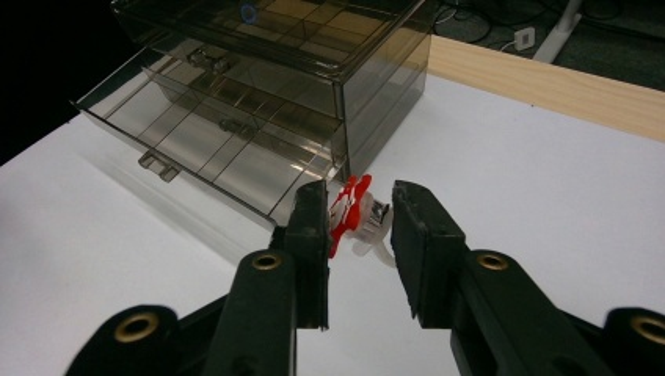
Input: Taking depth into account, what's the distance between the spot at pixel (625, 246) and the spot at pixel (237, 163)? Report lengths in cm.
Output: 29.3 cm
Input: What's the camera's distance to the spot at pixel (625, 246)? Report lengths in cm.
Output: 22.3 cm
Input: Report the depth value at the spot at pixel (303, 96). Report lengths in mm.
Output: 218 mm
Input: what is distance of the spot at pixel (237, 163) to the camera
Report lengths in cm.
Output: 30.1 cm
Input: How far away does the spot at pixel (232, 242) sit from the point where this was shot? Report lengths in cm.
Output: 25.7 cm
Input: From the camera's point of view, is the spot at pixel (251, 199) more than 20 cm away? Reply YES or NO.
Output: YES
